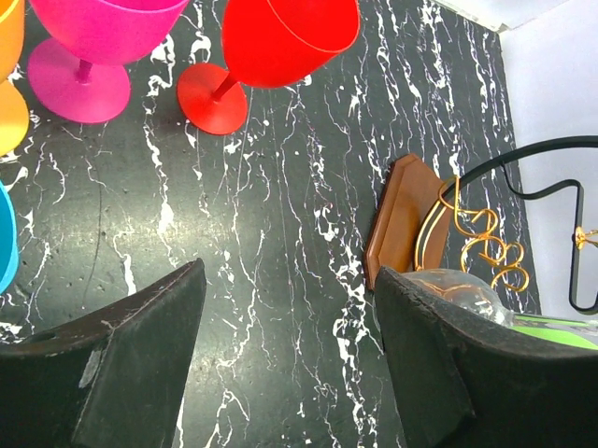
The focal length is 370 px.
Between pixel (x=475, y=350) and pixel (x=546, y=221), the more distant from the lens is pixel (x=546, y=221).
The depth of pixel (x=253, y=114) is 15.6 in.
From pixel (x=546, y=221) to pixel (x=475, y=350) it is 32.1 in.
